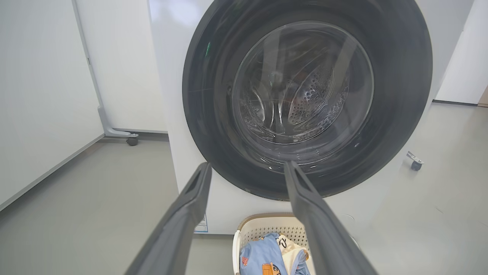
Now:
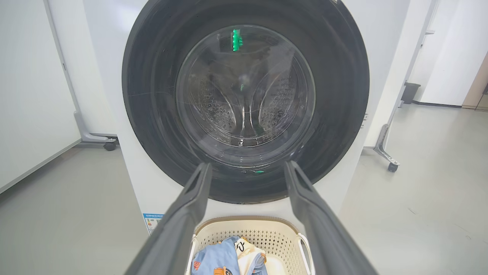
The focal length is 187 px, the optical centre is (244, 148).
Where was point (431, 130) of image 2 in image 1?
[449, 128]
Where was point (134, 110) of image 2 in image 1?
[190, 107]
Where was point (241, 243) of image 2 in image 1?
[283, 239]
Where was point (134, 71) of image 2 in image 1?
[194, 67]
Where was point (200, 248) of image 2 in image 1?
[243, 243]
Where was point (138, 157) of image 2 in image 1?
[186, 153]
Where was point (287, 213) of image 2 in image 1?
hidden
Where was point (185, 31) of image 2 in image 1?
[250, 26]
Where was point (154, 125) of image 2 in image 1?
[208, 122]
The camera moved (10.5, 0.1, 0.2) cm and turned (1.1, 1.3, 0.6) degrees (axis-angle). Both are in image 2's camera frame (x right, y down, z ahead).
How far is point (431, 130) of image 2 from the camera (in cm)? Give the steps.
In image 1: (449, 128)
Lens distortion: too large to triangulate
Depth by eye ≈ 175.1 cm
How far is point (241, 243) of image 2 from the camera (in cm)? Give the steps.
In image 1: (283, 239)
Lens distortion: small
Without the rotation = (283, 239) rotated by (-1.1, -1.3, -0.6) degrees = (280, 243)
Disparity in x = 280 - 241 = 39 px
Pixels from centre = 280 - 244 = 36 px
Depth = (focal length × move right - pixels from centre × move ahead) / disparity = (187 × 10.5 - 36 × 0.2) / 39 = (1963.5 - 7.2) / 39 = 1956.3 / 39 = 50.2 cm
